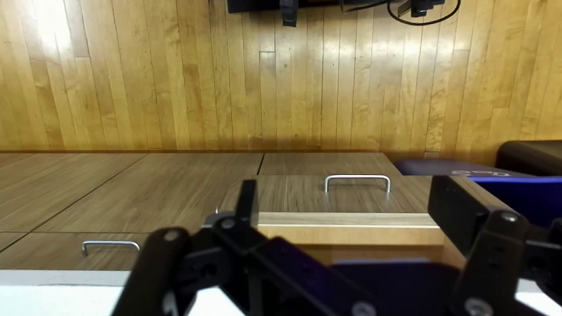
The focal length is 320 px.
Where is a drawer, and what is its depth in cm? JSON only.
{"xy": [313, 163], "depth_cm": 107.0}
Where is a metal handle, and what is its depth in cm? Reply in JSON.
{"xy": [330, 177], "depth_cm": 52.1}
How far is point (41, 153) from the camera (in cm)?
122.6
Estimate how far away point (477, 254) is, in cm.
8.7
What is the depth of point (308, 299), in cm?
7.3
